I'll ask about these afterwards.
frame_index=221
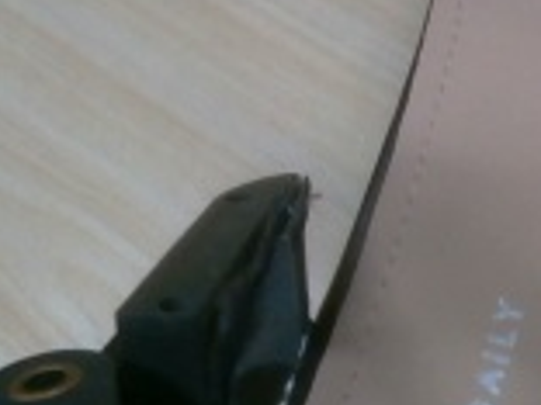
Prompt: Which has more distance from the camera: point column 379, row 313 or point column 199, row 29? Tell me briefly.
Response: Point column 199, row 29 is the more distant one.

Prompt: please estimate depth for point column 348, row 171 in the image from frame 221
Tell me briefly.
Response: Roughly 14.7 centimetres from the viewpoint.

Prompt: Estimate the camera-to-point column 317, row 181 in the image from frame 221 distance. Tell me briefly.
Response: About 15.1 centimetres.

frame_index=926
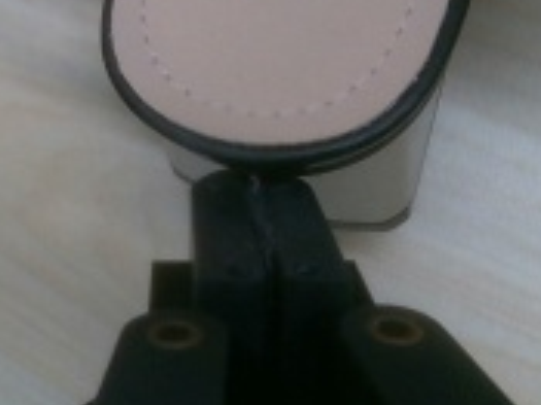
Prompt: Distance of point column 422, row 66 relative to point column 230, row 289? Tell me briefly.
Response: My estimate is 3.4 centimetres.

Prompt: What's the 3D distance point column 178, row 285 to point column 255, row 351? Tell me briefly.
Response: I'd say 1.4 centimetres.

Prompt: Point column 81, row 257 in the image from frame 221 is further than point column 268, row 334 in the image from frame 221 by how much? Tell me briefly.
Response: Point column 81, row 257 in the image from frame 221 is farther by 9.4 centimetres.

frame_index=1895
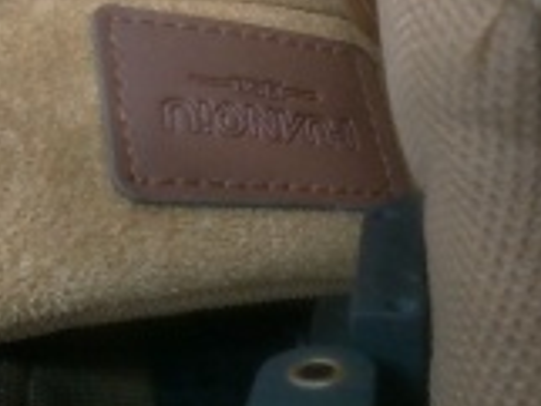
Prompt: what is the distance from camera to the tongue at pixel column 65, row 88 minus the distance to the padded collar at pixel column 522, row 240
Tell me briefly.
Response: It's 4.2 centimetres deeper.

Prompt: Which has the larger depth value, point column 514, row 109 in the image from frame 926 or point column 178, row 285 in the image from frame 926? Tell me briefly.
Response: Point column 514, row 109 in the image from frame 926 is the farther one.

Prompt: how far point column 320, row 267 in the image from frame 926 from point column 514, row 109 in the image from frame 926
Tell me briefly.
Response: About 9.7 centimetres, straight-line.

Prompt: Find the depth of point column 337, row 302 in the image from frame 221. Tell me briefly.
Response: It's about 10.8 centimetres away.

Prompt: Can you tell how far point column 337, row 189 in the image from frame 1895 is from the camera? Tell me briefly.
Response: About 10.6 centimetres.

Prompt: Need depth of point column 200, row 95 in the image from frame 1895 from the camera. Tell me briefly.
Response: That's 10.7 centimetres.

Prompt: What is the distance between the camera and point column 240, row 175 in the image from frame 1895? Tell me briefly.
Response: About 10.8 centimetres.

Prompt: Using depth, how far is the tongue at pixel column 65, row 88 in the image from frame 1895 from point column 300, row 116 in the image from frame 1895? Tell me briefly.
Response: roughly 3.0 centimetres

